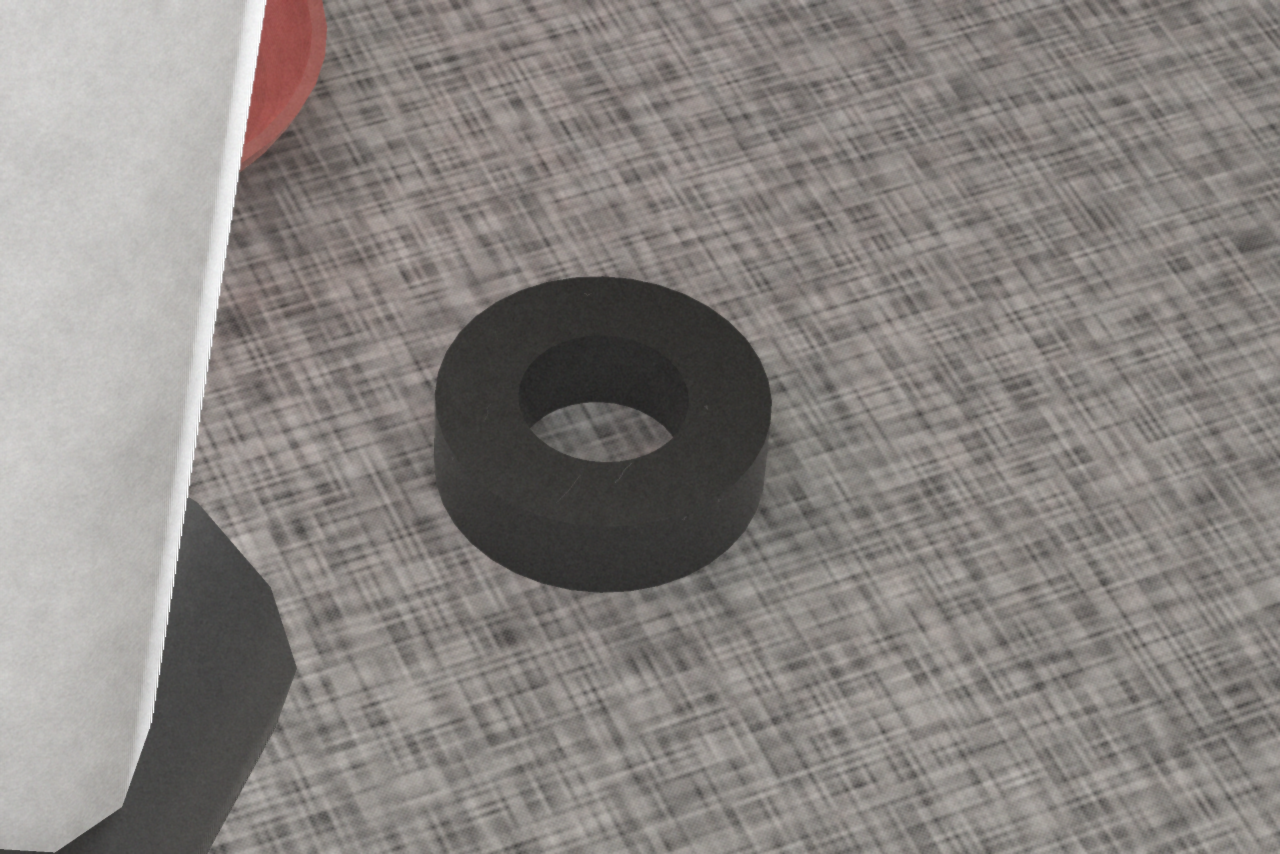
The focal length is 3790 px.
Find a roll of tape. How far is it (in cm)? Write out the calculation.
Location: (596, 502)
Endpoints: (434, 419), (767, 449)
Size in pixels = √((767 - 434)² + (449 - 419)²) = 334 px
Actual size ≈ 6.2 cm
Depth = focal length × actual size / size in pixels = 3790 × 6.2 / 334 = 70.4 cm
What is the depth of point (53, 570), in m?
0.452
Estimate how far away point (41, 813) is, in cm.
49.5
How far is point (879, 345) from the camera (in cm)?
74.8
